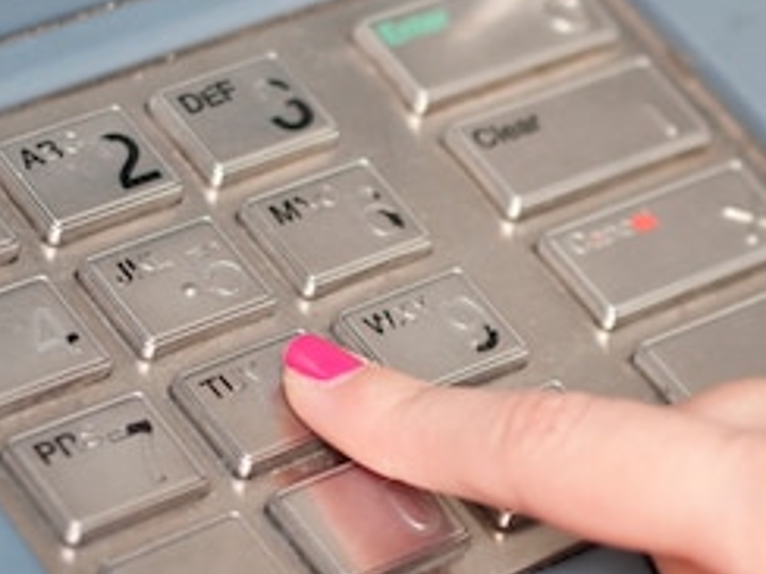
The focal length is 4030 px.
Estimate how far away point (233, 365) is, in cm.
46.8
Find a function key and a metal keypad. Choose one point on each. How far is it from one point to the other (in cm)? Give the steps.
Function key: pixel (576, 139), depth ~ 50.2 cm
Metal keypad: pixel (346, 236), depth ~ 48.2 cm
Gap across the image ~ 3.0 cm
Depth gap = 50.2 - 48.2 = 2.0 cm
Distance = sqrt(gap across the image**2 + depth gap**2) = sqrt(3.0**2 + 2.0**2) = 3.6 cm
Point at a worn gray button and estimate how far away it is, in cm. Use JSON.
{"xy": [670, 243], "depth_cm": 49.5}
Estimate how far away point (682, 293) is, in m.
0.490
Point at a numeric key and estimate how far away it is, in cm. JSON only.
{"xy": [83, 174], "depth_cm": 47.9}
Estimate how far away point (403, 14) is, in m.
0.508
